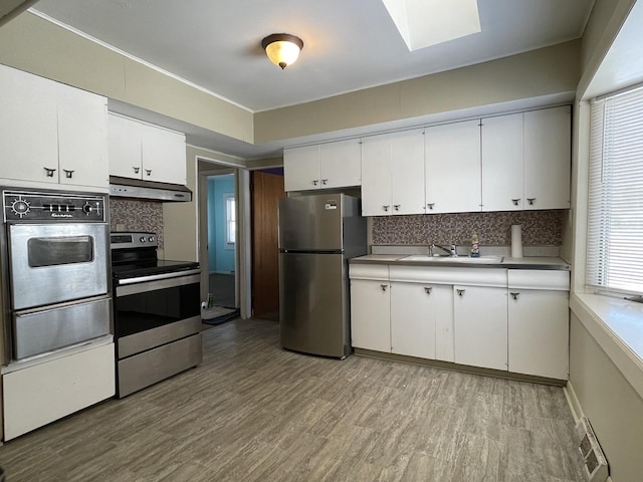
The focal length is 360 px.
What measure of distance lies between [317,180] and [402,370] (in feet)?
6.79

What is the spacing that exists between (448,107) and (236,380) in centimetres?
284

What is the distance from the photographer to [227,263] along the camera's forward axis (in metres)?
9.60

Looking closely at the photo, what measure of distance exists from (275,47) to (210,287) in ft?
20.3

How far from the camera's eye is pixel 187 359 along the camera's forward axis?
10.1 ft

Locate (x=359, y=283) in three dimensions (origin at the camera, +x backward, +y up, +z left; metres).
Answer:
(-3.40, -0.41, -0.36)

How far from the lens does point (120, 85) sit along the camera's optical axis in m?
2.56

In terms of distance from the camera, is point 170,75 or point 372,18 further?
point 170,75

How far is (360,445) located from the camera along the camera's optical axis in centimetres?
203

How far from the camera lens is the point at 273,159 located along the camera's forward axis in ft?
15.4

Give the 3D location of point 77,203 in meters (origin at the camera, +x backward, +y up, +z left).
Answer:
(-2.34, 0.25, 1.60)

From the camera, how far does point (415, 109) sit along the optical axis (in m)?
3.04

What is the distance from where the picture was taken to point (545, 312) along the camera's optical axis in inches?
105

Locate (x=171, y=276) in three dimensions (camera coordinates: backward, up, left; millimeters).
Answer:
(-2922, -293, 1236)

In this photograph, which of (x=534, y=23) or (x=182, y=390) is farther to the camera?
(x=182, y=390)

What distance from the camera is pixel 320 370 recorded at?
10.3 feet

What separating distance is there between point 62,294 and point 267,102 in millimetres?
2450

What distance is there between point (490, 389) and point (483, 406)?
0.31m

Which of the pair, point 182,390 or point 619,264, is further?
point 182,390

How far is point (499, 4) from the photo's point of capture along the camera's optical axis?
2.09m

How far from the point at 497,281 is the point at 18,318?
10.5 feet
